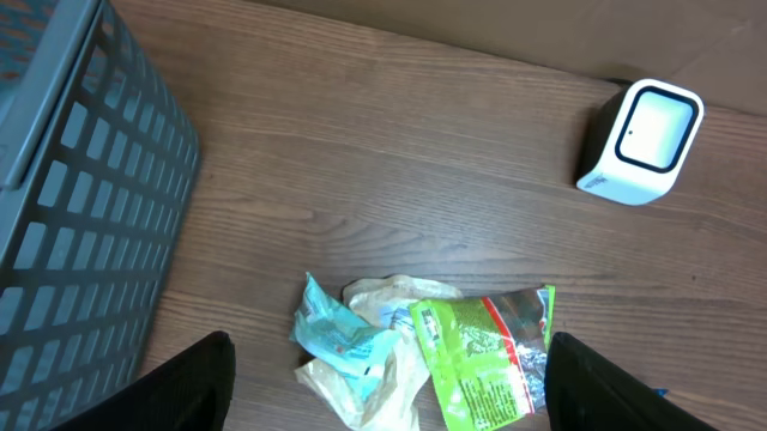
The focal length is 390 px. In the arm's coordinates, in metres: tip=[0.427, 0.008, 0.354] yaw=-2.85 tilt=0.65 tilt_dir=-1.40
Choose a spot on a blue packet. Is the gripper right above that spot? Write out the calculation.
Blue packet: at (352, 345)
Spot straight below the gripper: (354, 304)
Gap right in the picture ≈ -0.002 m
Gap up in the picture ≈ -0.037 m
Picture right, in the arm's axes = (cos(yaw), sin(yaw)) = (cos(-2.85), sin(-2.85)) = (-0.958, -0.287)
Picture up, in the arm's axes = (-sin(yaw), cos(yaw)) = (0.287, -0.958)
Move = gap right × picture right + gap up × picture up = -0.002 × (-0.958, -0.287) + (-0.037) × (0.287, -0.958) = (-0.009, 0.036) m
Target = tip + move = (0.427, 0.008) + (-0.009, 0.036) = (0.418, 0.044) m
Length of the move = √((-0.009)² + 0.036²) = 0.037 m
Lined up (within 0.02 m)? 0.037 ≥ 0.02, so no
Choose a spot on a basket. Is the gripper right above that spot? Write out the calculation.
Basket: at (100, 145)
Spot straight below the gripper: (354, 304)
Gap right in the picture ≈ -0.172 m
Gap up in the picture ≈ 0.106 m
Picture right, in the arm's axes = (cos(yaw), sin(yaw)) = (cos(-2.85), sin(-2.85)) = (-0.958, -0.287)
Picture up, in the arm's axes = (-sin(yaw), cos(yaw)) = (0.287, -0.958)
Move = gap right × picture right + gap up × picture up = -0.172 × (-0.958, -0.287) + 0.106 × (0.287, -0.958) = (0.195, -0.052) m
Target = tip + move = (0.427, 0.008) + (0.195, -0.052) = (0.622, -0.044) m
Length of the move = √(0.195² + (-0.052)²) = 0.202 m
Lined up (within 0.02 m)? 0.202 ≥ 0.02, so no
